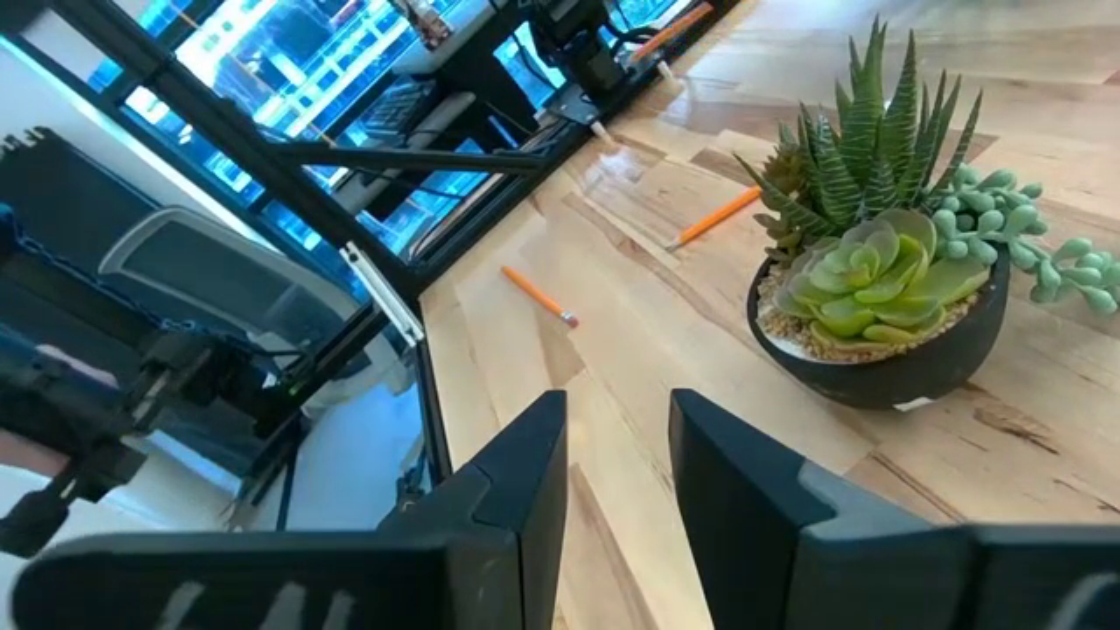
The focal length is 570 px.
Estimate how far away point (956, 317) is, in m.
0.203
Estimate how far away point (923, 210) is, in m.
0.224
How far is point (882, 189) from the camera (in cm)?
22.1
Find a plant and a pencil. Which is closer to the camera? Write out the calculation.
Plant: at (868, 291), depth ~ 21.1 cm
Pencil: at (709, 221), depth ~ 43.3 cm
Depths: 21.1 < 43.3
Answer: plant
